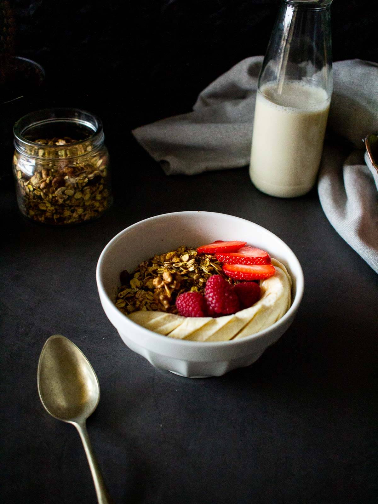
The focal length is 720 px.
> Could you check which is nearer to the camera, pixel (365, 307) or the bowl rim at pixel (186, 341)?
the bowl rim at pixel (186, 341)
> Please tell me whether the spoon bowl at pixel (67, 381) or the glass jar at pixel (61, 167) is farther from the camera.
the glass jar
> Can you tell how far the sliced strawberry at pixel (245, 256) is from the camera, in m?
around 0.532 m
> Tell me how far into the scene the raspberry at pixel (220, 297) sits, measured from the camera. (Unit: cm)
around 48.7 cm
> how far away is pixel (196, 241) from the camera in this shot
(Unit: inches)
around 22.6 in
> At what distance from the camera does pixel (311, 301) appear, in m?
around 0.596 m
